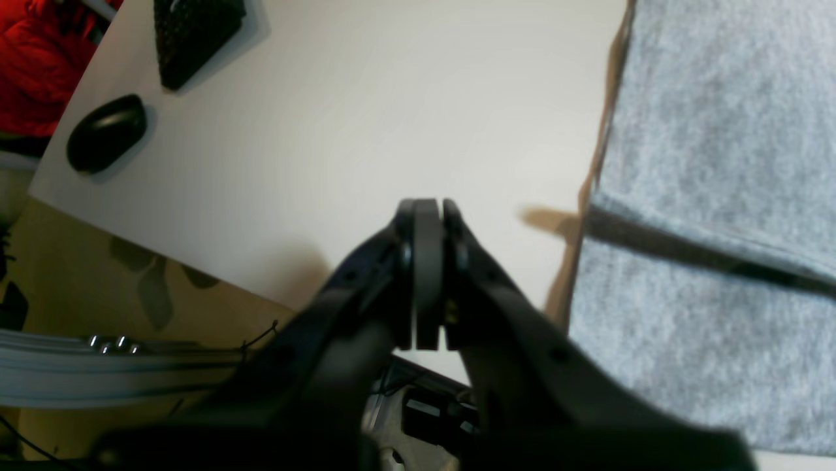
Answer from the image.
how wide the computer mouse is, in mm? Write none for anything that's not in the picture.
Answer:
63 mm
